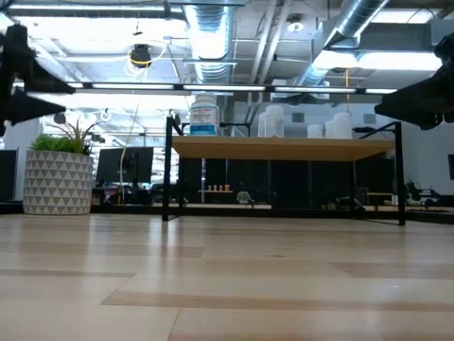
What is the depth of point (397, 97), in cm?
39.4
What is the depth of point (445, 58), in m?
0.42
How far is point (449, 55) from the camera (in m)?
0.41
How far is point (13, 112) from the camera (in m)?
0.45
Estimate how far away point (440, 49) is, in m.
0.42
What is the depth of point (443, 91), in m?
0.37
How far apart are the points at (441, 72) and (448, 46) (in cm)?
6.8
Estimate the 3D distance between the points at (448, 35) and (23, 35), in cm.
52.9
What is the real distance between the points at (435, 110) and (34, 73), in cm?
52.5
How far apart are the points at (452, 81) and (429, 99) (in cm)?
2.9
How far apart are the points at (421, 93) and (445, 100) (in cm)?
2.8
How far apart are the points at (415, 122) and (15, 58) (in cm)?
53.2
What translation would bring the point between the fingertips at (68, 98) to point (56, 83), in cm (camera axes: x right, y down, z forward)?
0.2, -1.3, -4.0
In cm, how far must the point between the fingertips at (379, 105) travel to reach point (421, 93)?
5.4
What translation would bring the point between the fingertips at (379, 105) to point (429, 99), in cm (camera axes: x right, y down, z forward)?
3.3, 0.4, -5.3
